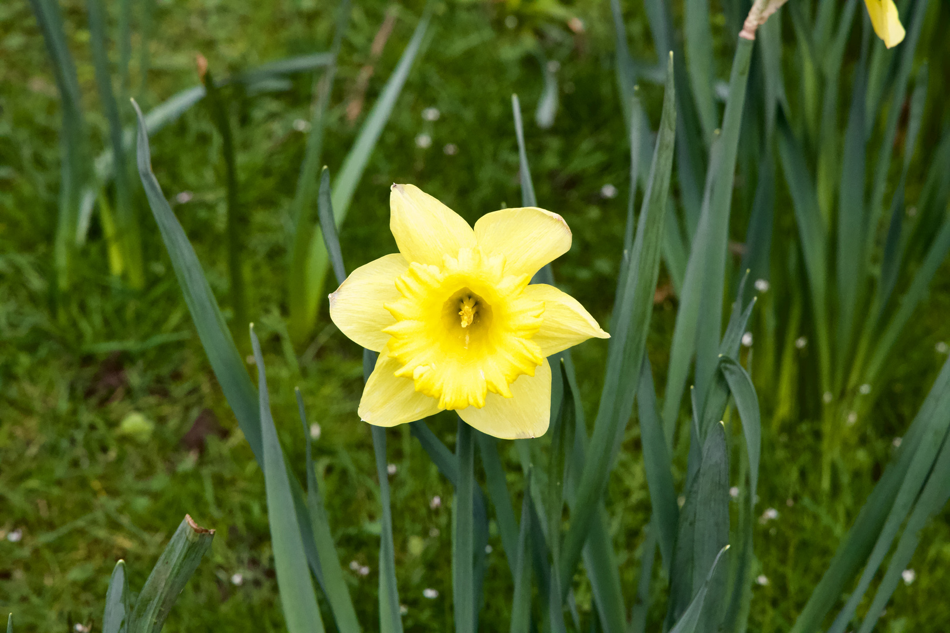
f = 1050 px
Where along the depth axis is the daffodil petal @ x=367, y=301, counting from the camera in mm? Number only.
332
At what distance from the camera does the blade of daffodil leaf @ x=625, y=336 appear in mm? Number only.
361
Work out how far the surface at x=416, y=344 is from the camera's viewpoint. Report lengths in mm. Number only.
328
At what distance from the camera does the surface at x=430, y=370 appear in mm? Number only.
325
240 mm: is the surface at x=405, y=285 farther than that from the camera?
yes
